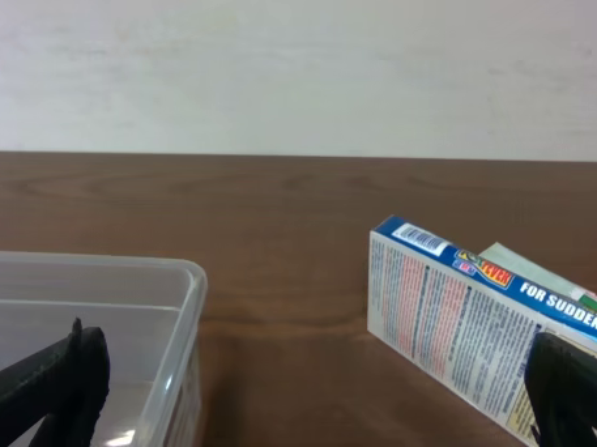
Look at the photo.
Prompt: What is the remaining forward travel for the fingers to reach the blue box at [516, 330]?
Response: 4.2 inches

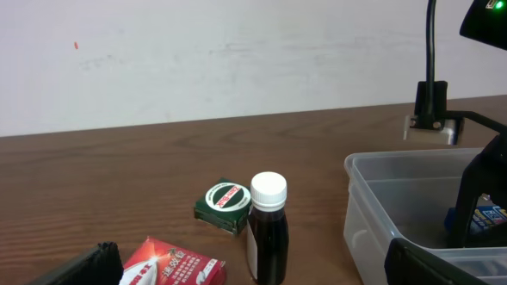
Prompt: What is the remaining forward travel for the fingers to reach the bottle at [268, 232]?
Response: 4.5 inches

